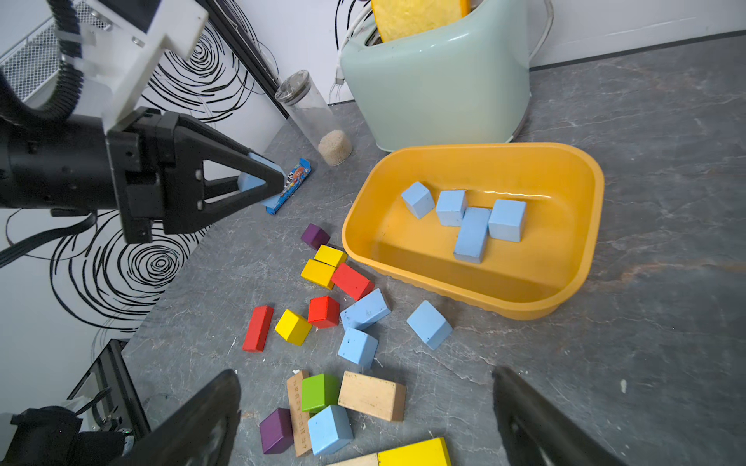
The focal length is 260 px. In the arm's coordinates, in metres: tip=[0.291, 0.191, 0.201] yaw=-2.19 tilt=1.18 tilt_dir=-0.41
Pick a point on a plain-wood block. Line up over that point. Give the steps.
Plain-wood block: pixel (371, 395)
Where the gripper would land: (466, 423)
Offset right in the picture ≈ -0.079 m
Offset up in the picture ≈ 0.021 m
Picture right, in the arm's axes = (cos(yaw), sin(yaw)) = (cos(-2.19), sin(-2.19)) = (-0.580, -0.814)
Picture up, in the arm's axes = (-sin(yaw), cos(yaw)) = (0.814, -0.580)
Move = offset right × picture right + offset up × picture up = -0.079 × (-0.580, -0.814) + 0.021 × (0.814, -0.580) = (0.063, 0.052) m
Goal = tip + move = (0.291, 0.191) + (0.063, 0.052) = (0.354, 0.243) m
Distance to move = √(0.063² + 0.052²) = 0.082 m
Lined up before moving (within 0.02 m)? 0.082 ≥ 0.02, so no
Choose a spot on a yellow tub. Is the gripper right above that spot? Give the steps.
Yellow tub: pixel (529, 274)
Where the gripper would land: (466, 423)
Offset right in the picture ≈ 0.089 m
Offset up in the picture ≈ 0.113 m
Picture right, in the arm's axes = (cos(yaw), sin(yaw)) = (cos(-2.19), sin(-2.19)) = (-0.580, -0.814)
Picture up, in the arm's axes = (-sin(yaw), cos(yaw)) = (0.814, -0.580)
Move = offset right × picture right + offset up × picture up = 0.089 × (-0.580, -0.814) + 0.113 × (0.814, -0.580) = (0.040, -0.138) m
Goal = tip + move = (0.291, 0.191) + (0.040, -0.138) = (0.331, 0.053) m
Distance to move = √(0.040² + (-0.138)²) = 0.144 m
Lined up (within 0.02 m)? 0.144 ≥ 0.02, so no
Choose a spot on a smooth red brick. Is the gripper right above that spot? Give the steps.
Smooth red brick: pixel (260, 322)
Where the gripper would land: (466, 423)
Offset right in the picture ≈ -0.268 m
Offset up in the picture ≈ 0.122 m
Picture right, in the arm's axes = (cos(yaw), sin(yaw)) = (cos(-2.19), sin(-2.19)) = (-0.580, -0.814)
Picture up, in the arm's axes = (-sin(yaw), cos(yaw)) = (0.814, -0.580)
Move = offset right × picture right + offset up × picture up = -0.268 × (-0.580, -0.814) + 0.122 × (0.814, -0.580) = (0.255, 0.147) m
Goal = tip + move = (0.291, 0.191) + (0.255, 0.147) = (0.546, 0.338) m
Distance to move = √(0.255² + 0.147²) = 0.294 m
Lined up (within 0.02 m)? 0.294 ≥ 0.02, so no
